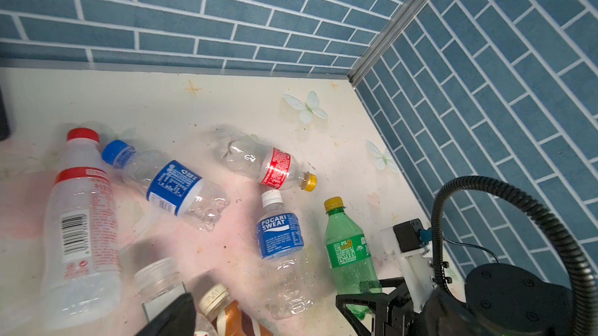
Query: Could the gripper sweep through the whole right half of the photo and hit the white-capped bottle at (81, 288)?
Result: no
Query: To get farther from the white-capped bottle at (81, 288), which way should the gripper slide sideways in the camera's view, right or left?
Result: right
